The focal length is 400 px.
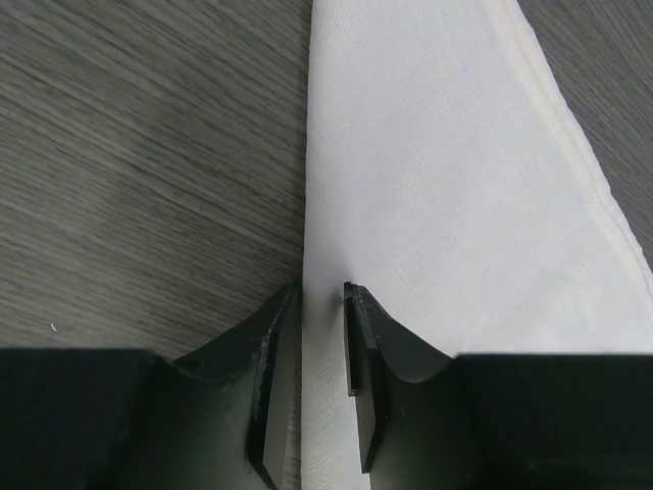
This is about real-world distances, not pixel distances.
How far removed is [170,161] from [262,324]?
6.4 cm

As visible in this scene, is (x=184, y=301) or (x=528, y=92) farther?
(x=528, y=92)

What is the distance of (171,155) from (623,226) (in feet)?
0.756

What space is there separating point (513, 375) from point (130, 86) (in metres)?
0.129

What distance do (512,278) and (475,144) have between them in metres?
0.067

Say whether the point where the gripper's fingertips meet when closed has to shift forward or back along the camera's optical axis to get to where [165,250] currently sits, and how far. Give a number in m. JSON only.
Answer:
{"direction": "back", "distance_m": 0.018}

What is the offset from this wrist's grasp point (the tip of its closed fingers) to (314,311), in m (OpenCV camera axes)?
(-0.002, 0.008, 0.005)

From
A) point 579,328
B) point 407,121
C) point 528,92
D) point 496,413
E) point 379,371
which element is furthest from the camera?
point 579,328

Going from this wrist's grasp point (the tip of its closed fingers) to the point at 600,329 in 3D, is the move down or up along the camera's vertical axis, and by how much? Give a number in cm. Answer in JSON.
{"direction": "down", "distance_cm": 3.0}

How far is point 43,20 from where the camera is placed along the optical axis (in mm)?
110

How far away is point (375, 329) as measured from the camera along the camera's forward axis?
9.6cm

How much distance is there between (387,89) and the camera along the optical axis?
148 mm

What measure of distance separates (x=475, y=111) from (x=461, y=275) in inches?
2.74

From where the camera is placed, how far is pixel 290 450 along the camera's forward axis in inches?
6.34

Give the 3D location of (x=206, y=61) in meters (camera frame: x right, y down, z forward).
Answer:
(-0.039, -0.058, 0.127)

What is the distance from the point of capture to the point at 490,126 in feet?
0.556

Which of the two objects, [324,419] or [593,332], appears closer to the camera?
[324,419]

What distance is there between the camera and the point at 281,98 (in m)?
0.138

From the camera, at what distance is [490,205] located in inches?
6.99

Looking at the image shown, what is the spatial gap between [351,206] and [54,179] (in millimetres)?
95

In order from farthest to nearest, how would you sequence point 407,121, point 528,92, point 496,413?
1. point 528,92
2. point 407,121
3. point 496,413

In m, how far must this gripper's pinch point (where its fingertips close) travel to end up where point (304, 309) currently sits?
0.010

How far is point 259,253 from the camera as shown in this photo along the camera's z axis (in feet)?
0.470

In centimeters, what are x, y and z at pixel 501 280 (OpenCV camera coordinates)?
(8.1, 1.7, 18.7)

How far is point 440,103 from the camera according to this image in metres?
0.158

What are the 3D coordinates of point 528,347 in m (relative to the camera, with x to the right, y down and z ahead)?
(0.102, 0.052, 0.202)

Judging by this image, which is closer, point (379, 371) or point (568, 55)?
point (379, 371)
